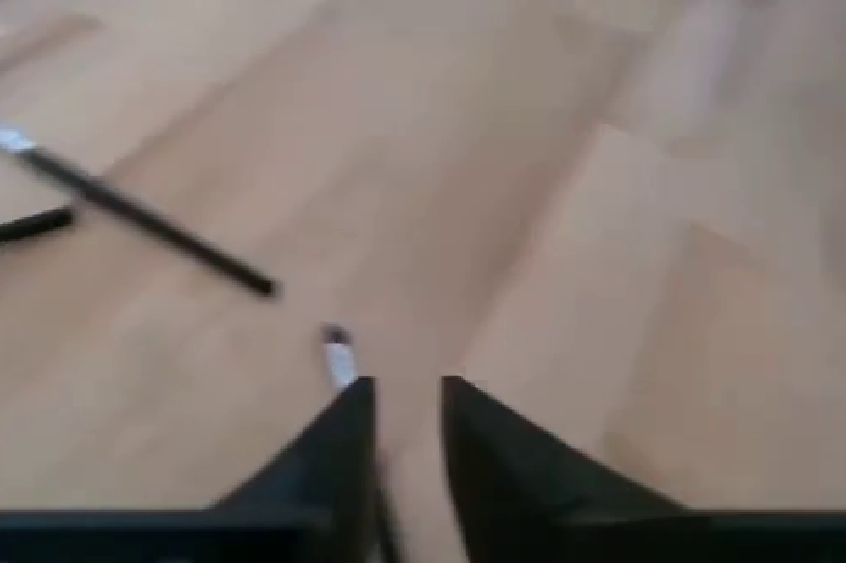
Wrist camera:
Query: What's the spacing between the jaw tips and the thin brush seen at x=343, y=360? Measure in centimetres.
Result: 5.4 centimetres
